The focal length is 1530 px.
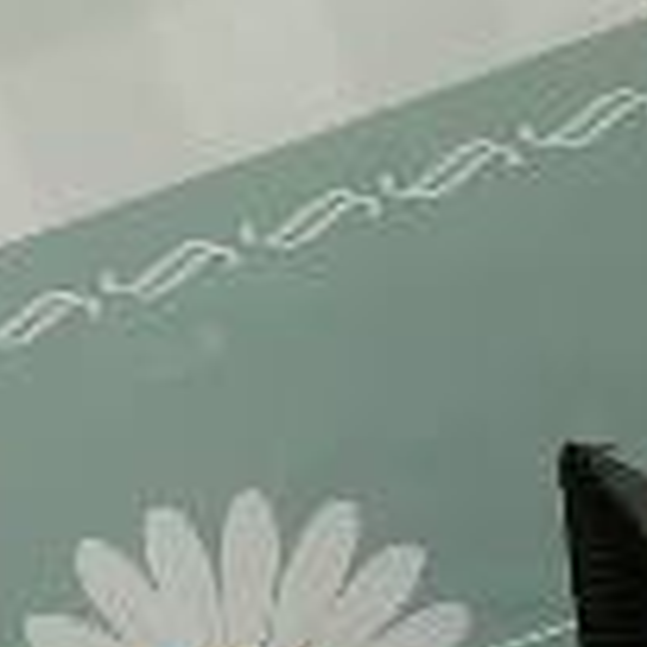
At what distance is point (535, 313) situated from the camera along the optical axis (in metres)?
0.36

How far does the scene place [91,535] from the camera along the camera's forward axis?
14.39 inches

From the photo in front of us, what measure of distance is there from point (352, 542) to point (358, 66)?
0.371 feet

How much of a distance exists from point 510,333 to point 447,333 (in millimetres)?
15

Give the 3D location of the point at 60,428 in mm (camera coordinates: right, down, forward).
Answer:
(-62, 25, 361)

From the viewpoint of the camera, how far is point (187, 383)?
0.36 m

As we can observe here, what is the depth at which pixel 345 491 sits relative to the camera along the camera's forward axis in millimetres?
366

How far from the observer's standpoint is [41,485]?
1.192 feet

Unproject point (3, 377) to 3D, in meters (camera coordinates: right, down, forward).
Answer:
(-0.075, 0.013, 0.359)

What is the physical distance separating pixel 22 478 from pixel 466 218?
122mm

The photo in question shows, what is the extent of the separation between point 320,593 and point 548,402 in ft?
0.23

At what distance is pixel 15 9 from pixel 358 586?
158 mm

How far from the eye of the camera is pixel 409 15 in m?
0.35

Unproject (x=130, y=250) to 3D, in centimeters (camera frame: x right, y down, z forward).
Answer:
(-4.5, -1.7, 35.5)

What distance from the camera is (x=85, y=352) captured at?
0.36 metres

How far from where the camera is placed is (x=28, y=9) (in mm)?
344

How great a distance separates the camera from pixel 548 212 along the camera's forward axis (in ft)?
1.17

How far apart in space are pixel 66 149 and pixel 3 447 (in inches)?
2.85
